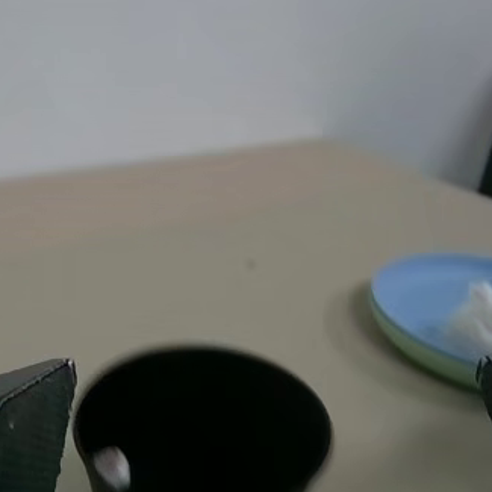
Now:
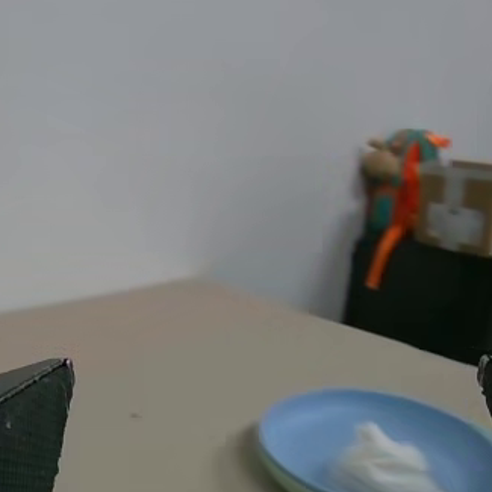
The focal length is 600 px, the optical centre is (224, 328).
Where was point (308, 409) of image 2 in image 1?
[424, 272]
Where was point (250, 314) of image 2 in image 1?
[378, 178]
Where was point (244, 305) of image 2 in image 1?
[373, 169]
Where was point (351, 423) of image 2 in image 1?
[466, 284]
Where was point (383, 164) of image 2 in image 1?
out of view
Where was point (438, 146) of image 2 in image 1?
out of view
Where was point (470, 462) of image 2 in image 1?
out of view
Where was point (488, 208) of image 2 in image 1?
out of view
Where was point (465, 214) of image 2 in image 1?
out of view
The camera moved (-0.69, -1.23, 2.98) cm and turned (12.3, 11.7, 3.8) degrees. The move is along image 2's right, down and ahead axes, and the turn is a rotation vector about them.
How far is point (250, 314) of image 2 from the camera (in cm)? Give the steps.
Match in image 1: (378, 178)
Lens distortion: small
Without the rotation = (378, 178) rotated by (-12.3, -11.7, -3.8) degrees = (244, 307)
Shift in y = 307 - 314 = -7 px, too small to triangulate
Estimated depth: about 82.2 cm
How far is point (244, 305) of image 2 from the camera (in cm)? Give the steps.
Match in image 1: (373, 169)
Lens distortion: small
Without the rotation = (373, 169) rotated by (-12.3, -11.7, -3.8) degrees = (238, 299)
Shift in x = 238 - 244 = -6 px, too small to triangulate
Estimated depth: about 85.5 cm
